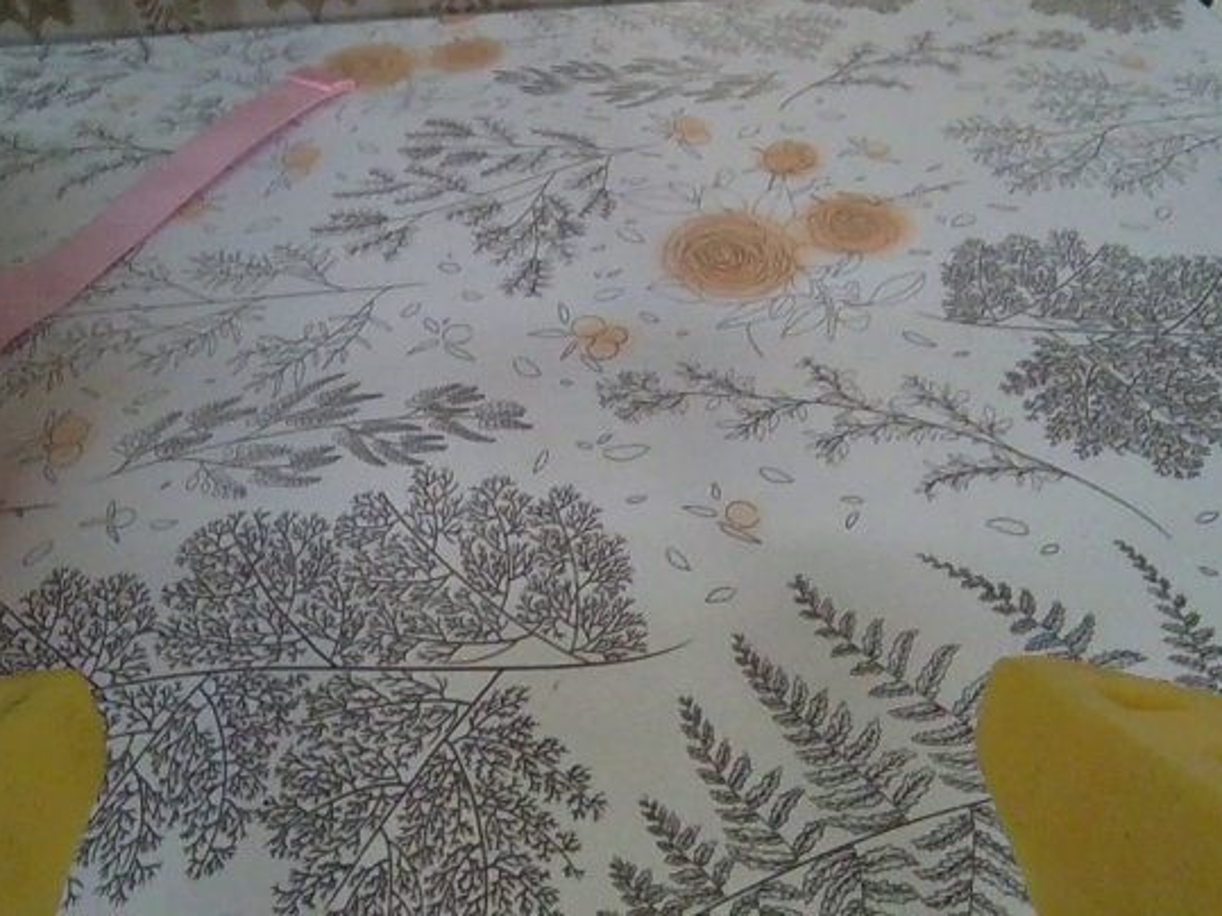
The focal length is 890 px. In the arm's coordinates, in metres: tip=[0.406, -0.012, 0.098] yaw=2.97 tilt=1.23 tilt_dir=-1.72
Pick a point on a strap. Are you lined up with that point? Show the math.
Strap: pixel (139, 214)
Spot straight below the gripper: below the picture
Error right in the picture: about -0.137 m
Error up in the picture: about 0.213 m
Picture right, in the arm's axes = (cos(yaw), sin(yaw)) = (cos(2.97), sin(2.97)) = (-0.985, 0.171)
Picture up, in the arm's axes = (-sin(yaw), cos(yaw)) = (-0.171, -0.985)
Move = error right * picture right + error up * picture up = -0.137 * (-0.985, 0.171) + 0.213 * (-0.171, -0.985) = (0.099, -0.233) m
New position = tip + move = (0.406, -0.012) + (0.099, -0.233) = (0.505, -0.245) m
Distance to move = sqrt(0.099^2 + (-0.233)^2) = 0.253 m
Lined up (within 0.02 m)? 0.253 >= 0.02, so no
